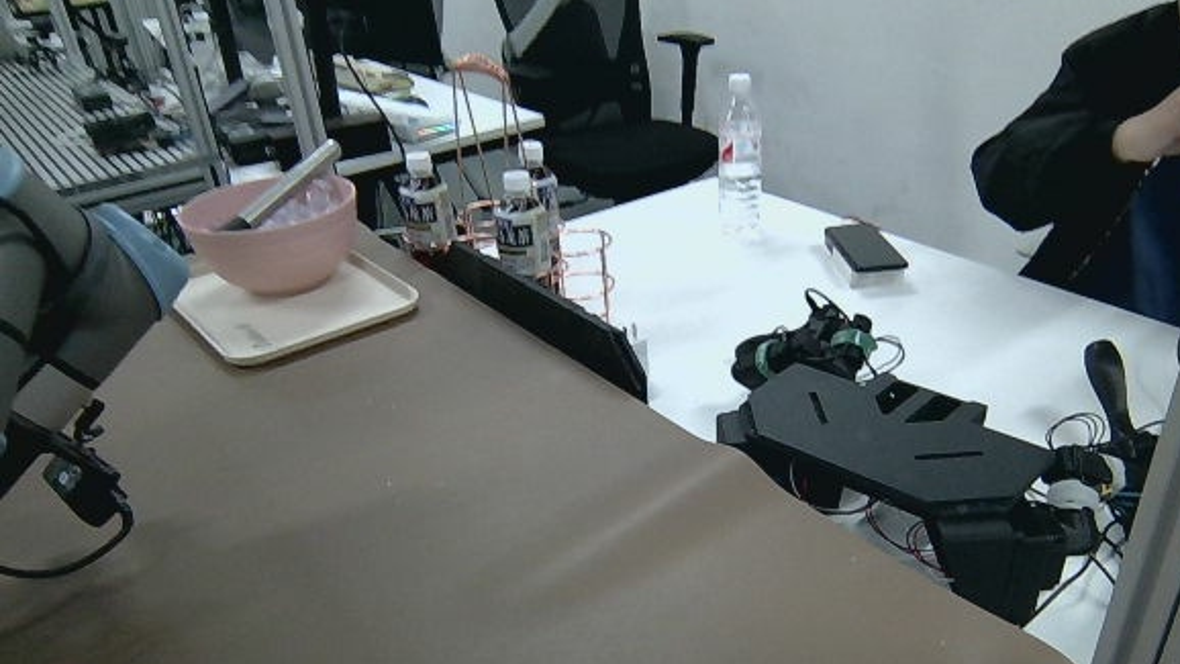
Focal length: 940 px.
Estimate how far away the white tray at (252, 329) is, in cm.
103.4
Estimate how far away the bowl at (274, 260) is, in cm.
100.8
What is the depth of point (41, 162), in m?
1.764
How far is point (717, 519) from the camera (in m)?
0.708
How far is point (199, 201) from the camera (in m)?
1.103
